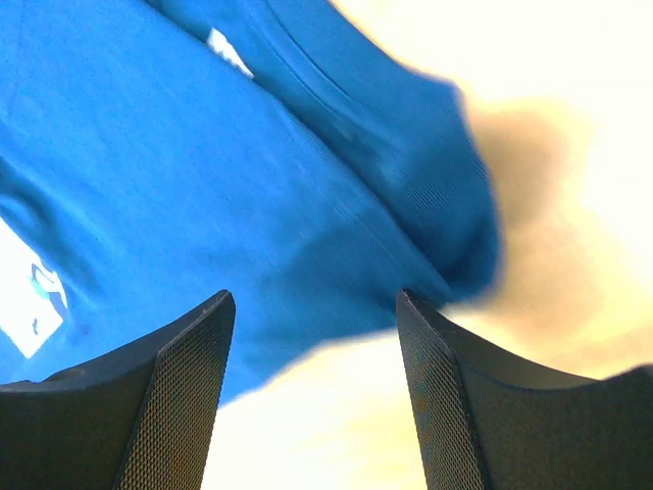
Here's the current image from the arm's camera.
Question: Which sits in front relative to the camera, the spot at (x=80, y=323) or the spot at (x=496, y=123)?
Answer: The spot at (x=496, y=123)

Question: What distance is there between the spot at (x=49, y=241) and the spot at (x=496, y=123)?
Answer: 25.4cm

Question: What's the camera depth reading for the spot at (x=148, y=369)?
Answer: 8.2cm

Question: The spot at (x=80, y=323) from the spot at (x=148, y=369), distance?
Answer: 22.1cm

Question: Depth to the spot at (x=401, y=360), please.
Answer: 16.9cm

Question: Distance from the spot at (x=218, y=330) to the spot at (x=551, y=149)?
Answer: 11.8cm

